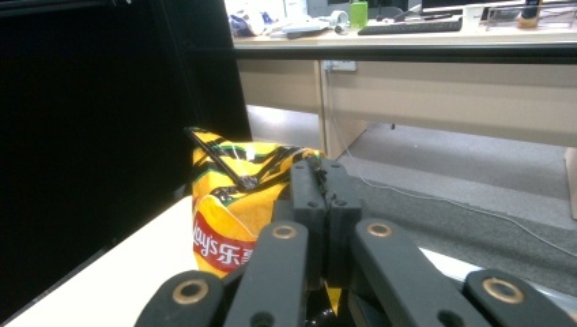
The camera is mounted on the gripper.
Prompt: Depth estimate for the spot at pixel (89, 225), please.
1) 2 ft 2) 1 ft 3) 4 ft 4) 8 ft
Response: 3

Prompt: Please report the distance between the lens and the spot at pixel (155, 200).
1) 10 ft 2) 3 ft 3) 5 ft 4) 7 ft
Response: 3

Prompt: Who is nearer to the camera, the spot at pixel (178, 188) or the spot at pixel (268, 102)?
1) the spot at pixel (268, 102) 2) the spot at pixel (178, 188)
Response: 2

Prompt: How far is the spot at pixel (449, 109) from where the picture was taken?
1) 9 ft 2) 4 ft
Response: 2

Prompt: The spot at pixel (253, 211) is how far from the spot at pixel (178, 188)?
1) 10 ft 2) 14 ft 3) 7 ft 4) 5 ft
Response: 4

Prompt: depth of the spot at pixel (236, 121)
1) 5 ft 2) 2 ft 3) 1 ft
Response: 1

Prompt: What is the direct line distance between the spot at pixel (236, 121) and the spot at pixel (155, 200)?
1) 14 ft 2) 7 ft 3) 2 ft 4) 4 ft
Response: 3

